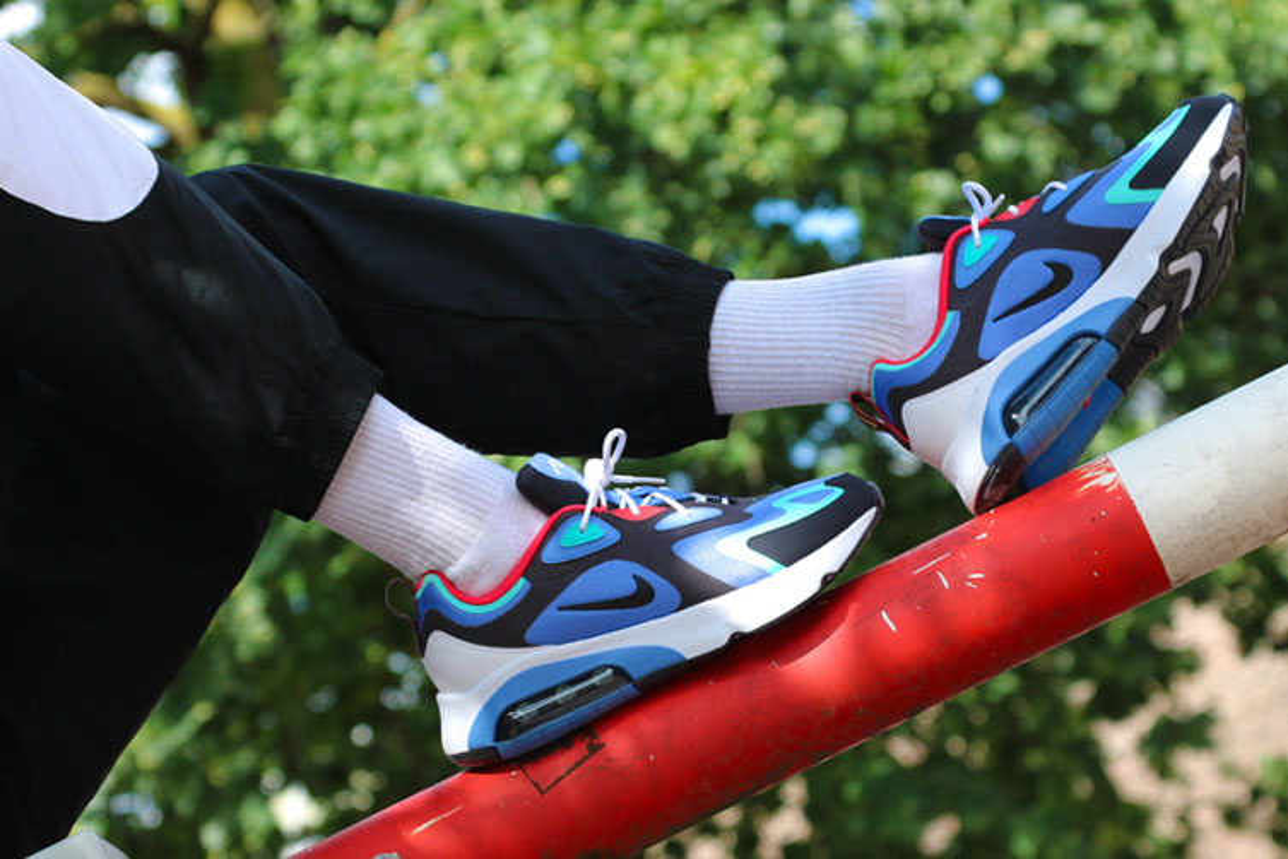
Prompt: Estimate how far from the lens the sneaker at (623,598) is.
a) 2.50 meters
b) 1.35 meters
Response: b)

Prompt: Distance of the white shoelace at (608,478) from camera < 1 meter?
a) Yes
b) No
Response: b)

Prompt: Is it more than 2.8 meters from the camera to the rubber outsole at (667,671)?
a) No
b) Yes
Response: a)

